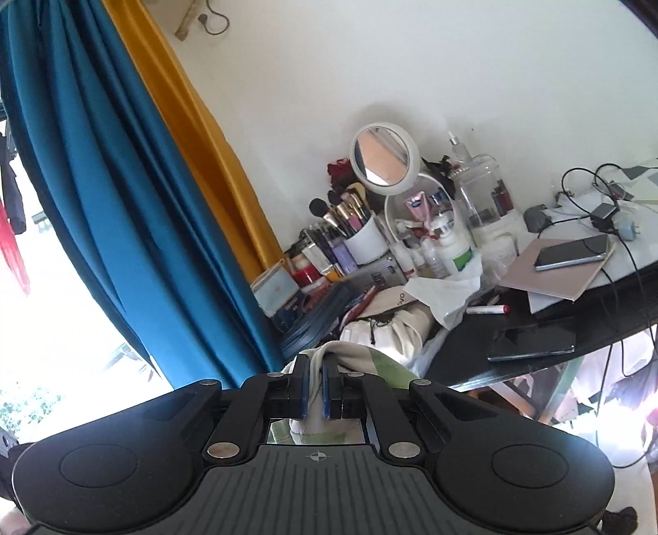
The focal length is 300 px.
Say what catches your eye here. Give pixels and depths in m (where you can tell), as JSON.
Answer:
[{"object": "mirror", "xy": [380, 154]}, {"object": "curtain", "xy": [103, 205], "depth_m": 0.498}, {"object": "tabletop", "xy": [464, 345], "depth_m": 0.533}]

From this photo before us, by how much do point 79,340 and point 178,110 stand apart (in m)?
1.605

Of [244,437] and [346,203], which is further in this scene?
[346,203]

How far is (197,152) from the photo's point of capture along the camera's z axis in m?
0.812

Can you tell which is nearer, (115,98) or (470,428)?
(470,428)

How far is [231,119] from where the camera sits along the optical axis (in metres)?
1.048

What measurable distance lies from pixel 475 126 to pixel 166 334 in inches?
37.74

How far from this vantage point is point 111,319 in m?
0.563

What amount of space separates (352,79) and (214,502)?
3.375 ft

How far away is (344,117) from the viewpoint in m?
0.872

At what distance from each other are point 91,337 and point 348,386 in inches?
84.41

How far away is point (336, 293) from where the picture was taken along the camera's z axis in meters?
0.811

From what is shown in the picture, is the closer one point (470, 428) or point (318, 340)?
point (470, 428)

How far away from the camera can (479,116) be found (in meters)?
0.684

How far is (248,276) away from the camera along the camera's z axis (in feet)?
2.721

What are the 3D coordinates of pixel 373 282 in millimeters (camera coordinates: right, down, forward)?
(164, -11, 840)

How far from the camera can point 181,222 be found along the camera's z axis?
0.631m

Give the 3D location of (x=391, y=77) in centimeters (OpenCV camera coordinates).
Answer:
(23.1, -62.5, 74.5)
